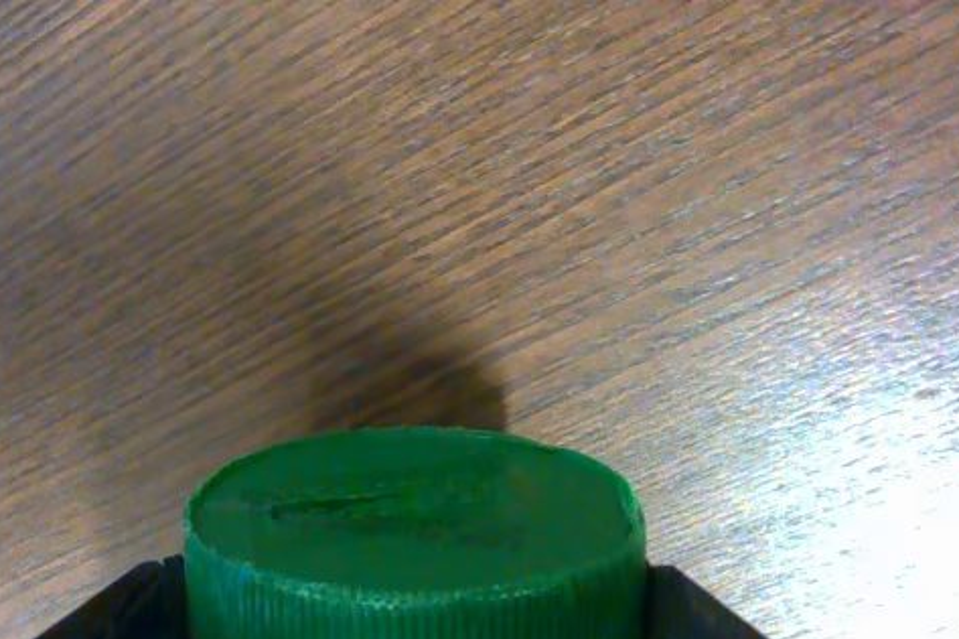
How much do the fingers need to go left or right to get in line with the green-lidded jar? Answer in m.
Answer: 0.003 m to the right.
I'd like the distance from the camera to the green-lidded jar.
1. 0.022 m
2. 0.075 m
3. 0.050 m
4. 0.034 m
Answer: 2. 0.075 m
